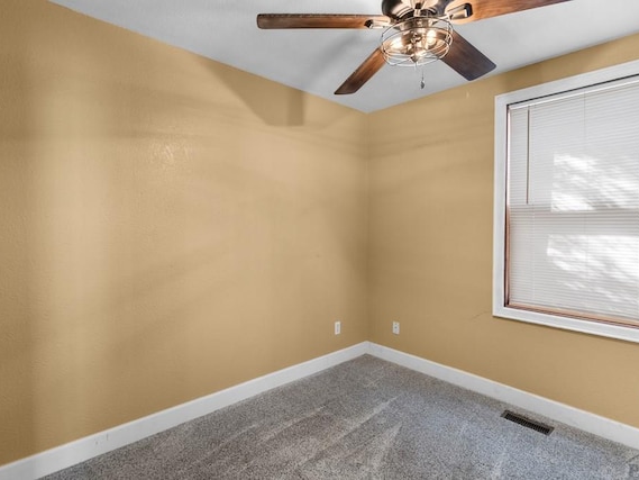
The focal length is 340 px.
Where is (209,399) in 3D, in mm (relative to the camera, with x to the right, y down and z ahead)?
(-790, 1142, 2404)

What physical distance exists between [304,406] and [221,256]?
1.27 meters

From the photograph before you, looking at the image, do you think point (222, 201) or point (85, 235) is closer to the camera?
point (85, 235)

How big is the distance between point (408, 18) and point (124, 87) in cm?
167

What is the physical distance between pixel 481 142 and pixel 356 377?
2.24 m

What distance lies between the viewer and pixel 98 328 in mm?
1941

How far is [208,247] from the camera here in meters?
2.40

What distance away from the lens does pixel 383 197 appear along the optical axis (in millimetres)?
3450

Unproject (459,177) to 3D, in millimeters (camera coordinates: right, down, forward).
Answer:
(1175, -528, 2877)

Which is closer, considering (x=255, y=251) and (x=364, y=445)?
(x=364, y=445)

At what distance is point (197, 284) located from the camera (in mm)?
2343

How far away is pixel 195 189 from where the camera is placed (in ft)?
7.65

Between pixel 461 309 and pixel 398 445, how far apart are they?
4.16 feet

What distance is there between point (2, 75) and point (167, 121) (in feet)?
2.64

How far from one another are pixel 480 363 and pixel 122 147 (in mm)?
3038

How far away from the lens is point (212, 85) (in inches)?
94.4

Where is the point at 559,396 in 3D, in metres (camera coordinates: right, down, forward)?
(1.66, 1.08, 2.39)

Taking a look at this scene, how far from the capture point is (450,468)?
6.23 feet

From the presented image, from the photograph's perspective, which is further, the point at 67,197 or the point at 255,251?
the point at 255,251

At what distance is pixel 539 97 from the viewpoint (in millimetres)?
2449

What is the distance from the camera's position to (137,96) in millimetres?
2075
